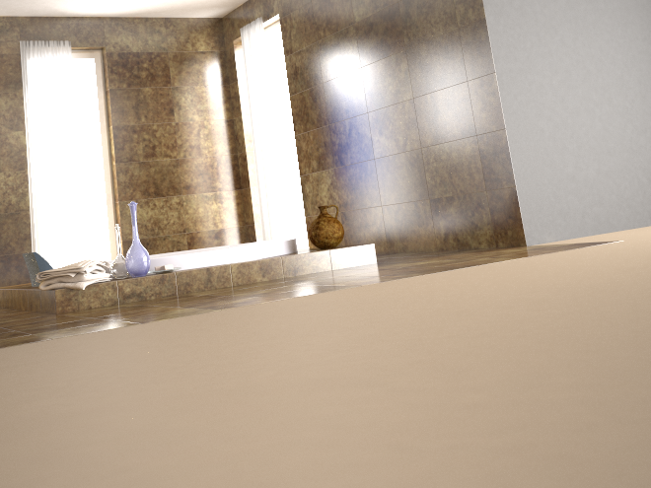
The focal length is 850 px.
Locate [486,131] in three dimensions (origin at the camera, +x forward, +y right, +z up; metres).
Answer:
(5.45, 1.02, 0.71)

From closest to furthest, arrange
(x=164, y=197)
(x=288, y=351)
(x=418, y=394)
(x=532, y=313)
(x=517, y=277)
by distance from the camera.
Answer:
1. (x=418, y=394)
2. (x=288, y=351)
3. (x=532, y=313)
4. (x=517, y=277)
5. (x=164, y=197)

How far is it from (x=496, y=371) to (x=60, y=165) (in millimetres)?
6676

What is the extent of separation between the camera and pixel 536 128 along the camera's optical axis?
543 cm

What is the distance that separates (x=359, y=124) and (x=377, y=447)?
18.4ft

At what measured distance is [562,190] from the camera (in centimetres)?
551

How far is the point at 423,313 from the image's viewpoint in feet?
8.37

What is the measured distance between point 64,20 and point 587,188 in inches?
194

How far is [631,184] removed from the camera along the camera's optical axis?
5.83 meters

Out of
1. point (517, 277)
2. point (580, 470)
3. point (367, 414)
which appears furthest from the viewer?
point (517, 277)

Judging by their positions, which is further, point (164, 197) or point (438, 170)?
point (164, 197)

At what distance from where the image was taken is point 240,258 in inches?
204

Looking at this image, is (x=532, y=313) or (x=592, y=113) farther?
(x=592, y=113)

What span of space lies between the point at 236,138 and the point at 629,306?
6683 mm

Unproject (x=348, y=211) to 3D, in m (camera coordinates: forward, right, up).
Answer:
(6.95, 0.19, 0.26)

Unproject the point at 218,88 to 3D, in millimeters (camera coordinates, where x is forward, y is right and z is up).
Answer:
(8495, -1080, 1551)

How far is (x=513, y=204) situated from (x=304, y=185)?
100 inches

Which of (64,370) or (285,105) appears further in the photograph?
(285,105)

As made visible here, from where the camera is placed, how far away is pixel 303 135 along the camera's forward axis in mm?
7416

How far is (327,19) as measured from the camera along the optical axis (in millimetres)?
6834

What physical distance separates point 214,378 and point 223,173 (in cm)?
673

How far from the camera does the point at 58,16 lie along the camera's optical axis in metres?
7.67

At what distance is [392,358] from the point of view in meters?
1.85
